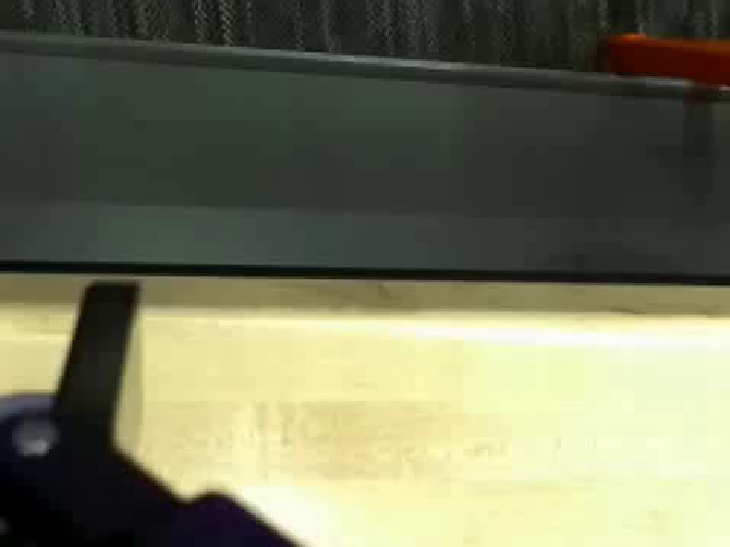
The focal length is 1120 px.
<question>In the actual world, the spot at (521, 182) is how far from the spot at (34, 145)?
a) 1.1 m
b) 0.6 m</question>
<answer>b</answer>
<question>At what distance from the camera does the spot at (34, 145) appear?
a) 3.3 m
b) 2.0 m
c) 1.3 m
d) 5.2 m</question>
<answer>c</answer>
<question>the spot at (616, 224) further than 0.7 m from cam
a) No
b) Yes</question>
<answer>b</answer>
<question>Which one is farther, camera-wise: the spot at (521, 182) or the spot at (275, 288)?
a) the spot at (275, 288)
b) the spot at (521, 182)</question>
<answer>b</answer>
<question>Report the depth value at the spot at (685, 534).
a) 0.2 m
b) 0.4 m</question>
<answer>b</answer>
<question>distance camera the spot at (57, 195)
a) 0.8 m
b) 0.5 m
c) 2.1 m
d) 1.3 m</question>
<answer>d</answer>
